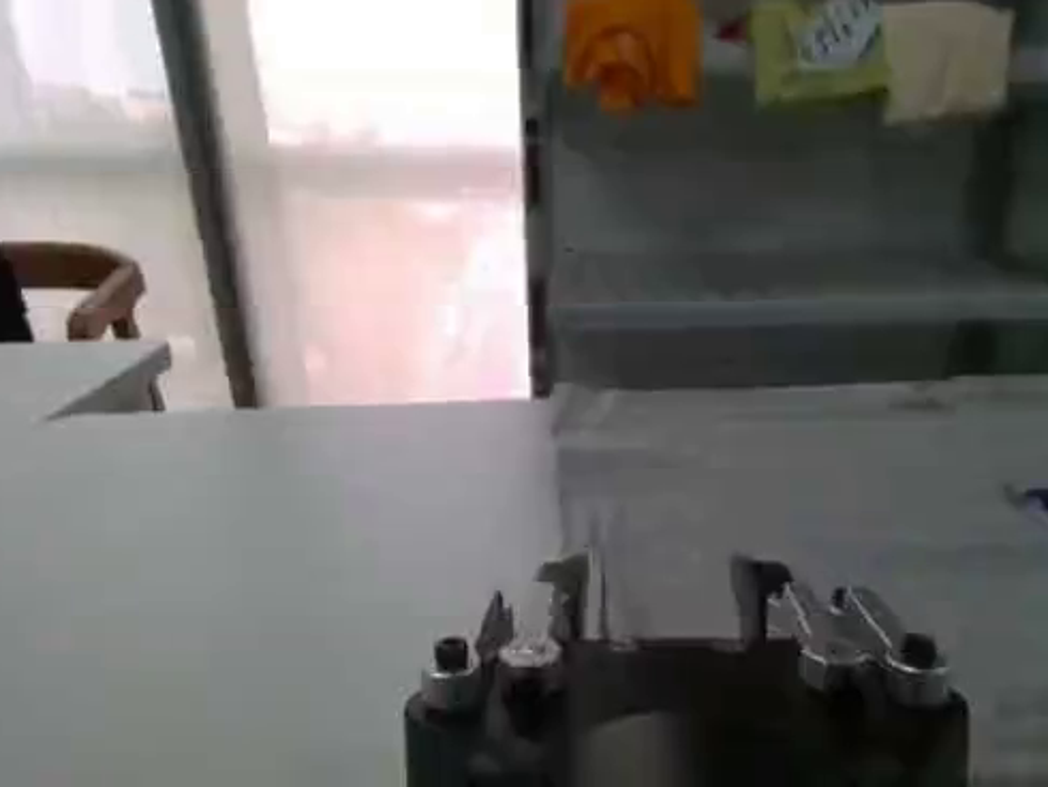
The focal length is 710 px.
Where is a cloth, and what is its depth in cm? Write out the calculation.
Pixel: (629, 37)
Endpoints: (565, 55), (700, 55)
Size in the image = 700 - 565 = 135 px
True size: about 18.2 cm
Depth = focal length * true size / size in the image = 710 * 18.2 / 135 = 95.7 cm
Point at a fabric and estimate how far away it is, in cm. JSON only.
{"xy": [948, 37], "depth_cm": 99.5}
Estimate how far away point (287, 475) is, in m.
0.428
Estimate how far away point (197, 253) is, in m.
1.569
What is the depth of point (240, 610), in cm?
30.9
